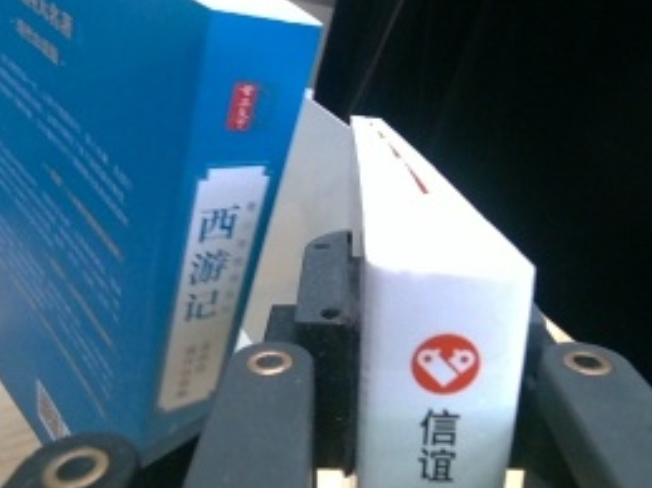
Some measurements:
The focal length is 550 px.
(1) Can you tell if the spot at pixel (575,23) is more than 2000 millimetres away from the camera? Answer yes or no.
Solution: no
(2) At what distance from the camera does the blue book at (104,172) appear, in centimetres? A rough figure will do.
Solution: about 15 centimetres
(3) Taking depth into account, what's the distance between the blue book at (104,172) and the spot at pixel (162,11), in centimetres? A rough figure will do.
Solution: about 5 centimetres
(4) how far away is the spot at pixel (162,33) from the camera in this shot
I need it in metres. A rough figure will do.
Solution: about 0.12 metres
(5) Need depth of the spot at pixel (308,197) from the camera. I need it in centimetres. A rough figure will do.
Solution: about 31 centimetres
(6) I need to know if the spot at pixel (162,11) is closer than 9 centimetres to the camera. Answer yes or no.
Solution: no
